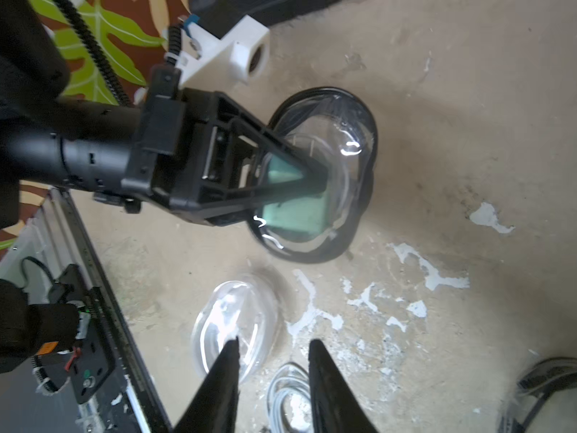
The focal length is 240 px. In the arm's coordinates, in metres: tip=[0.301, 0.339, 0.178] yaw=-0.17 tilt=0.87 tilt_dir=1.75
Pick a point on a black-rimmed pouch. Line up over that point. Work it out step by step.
Black-rimmed pouch: at (343, 171)
Going straight down, the gripper lands at: (336, 327)
Error right in the image ≈ 0.030 m
Error up in the image ≈ 0.092 m
Image right, in the arm's axes = (cos(yaw), sin(yaw)) = (cos(-0.17), sin(-0.17)) = (0.986, -0.169)
Image up, in the arm's axes = (-sin(yaw), cos(yaw)) = (0.169, 0.986)
Move = error right × image right + error up × image up = 0.030 × (0.986, -0.169) + 0.092 × (0.169, 0.986) = (0.045, 0.086) m
New position = tip + move = (0.301, 0.339) + (0.045, 0.086) = (0.346, 0.425) m
Distance to move = √(0.045² + 0.086²) = 0.097 m
Lined up before the move (within 0.02 m)? 0.097 ≥ 0.02, so no
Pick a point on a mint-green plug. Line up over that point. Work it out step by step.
Mint-green plug: at (297, 214)
Going straight down, the gripper lands at: (336, 327)
Error right in the image ≈ 0.000 m
Error up in the image ≈ 0.069 m
Image right, in the arm's axes = (cos(yaw), sin(yaw)) = (cos(-0.17), sin(-0.17)) = (0.986, -0.169)
Image up, in the arm's axes = (-sin(yaw), cos(yaw)) = (0.169, 0.986)
Move = error right × image right + error up × image up = 0.000 × (0.986, -0.169) + 0.069 × (0.169, 0.986) = (0.012, 0.068) m
New position = tip + move = (0.301, 0.339) + (0.012, 0.068) = (0.313, 0.407) m
Distance to move = √(0.012² + 0.068²) = 0.069 m
Lined up before the move (within 0.02 m)? 0.069 ≥ 0.02, so no
